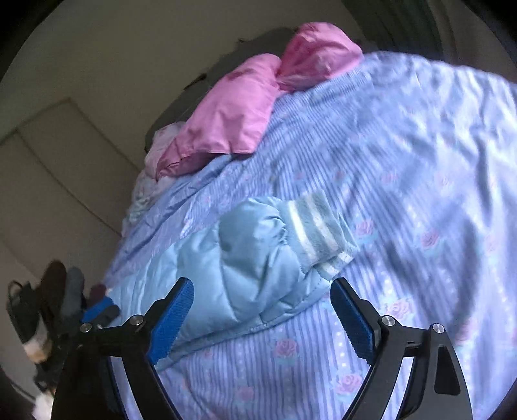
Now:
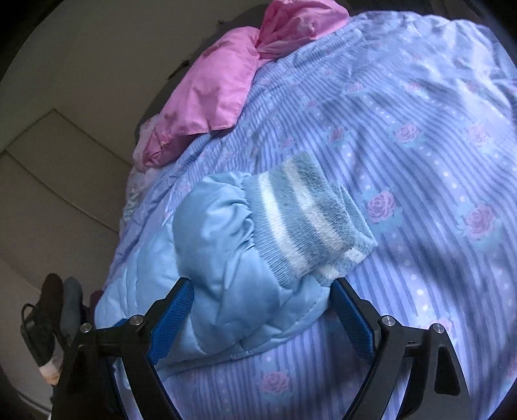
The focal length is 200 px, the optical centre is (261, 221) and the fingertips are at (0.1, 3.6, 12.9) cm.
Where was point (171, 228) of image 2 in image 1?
[216, 232]
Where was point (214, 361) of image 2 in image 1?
[235, 335]
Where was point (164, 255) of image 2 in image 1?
[211, 251]
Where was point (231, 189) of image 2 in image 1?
[271, 209]
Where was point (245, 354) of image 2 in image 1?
[263, 326]
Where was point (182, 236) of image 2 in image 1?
[234, 236]
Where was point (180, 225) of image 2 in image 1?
[232, 229]
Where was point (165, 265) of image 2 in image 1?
[212, 258]
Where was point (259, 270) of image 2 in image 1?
[290, 257]
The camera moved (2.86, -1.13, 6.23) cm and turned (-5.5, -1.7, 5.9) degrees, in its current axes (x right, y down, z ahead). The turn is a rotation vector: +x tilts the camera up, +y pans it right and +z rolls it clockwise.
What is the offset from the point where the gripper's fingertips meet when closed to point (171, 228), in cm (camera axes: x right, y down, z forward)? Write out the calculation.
Same point in image 1: (216, 232)
Lens distortion: too large to triangulate
Depth: about 13.7 cm
Right of the camera: about -6.7 cm
Down from the camera: about 0.5 cm
From the fingertips = (right, down, depth) - fingertips = (-6.7, 0.5, 13.7) - (0.1, 3.6, 12.9) = (-6.8, -3.1, 0.8) cm
Between the fingers? no
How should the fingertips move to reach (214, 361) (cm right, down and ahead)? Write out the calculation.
Same point in image 1: (235, 335)
Lens distortion: too large to triangulate
Depth: about 12.6 cm
Right of the camera: about -3.8 cm
Down from the camera: about 11.1 cm
From the fingertips = (right, down, depth) - fingertips = (-3.8, 11.1, 12.6) - (0.1, 3.6, 12.9) = (-3.9, 7.5, -0.3) cm
Between the fingers? no
